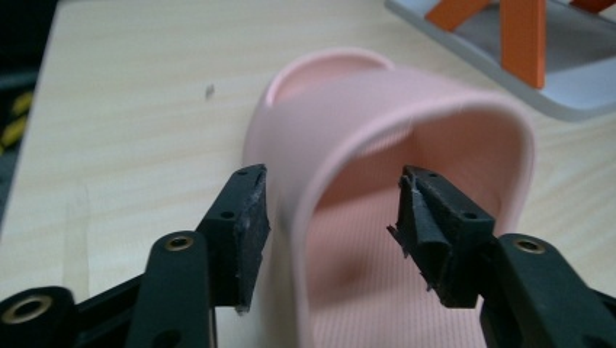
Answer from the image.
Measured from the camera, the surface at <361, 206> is 0.169 metres away.
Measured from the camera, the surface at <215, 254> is 0.072 metres away.
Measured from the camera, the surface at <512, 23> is 0.250 metres away.
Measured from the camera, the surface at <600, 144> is 0.226 metres away.
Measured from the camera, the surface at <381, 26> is 0.343 metres away.
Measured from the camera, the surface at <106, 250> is 0.142 metres away.
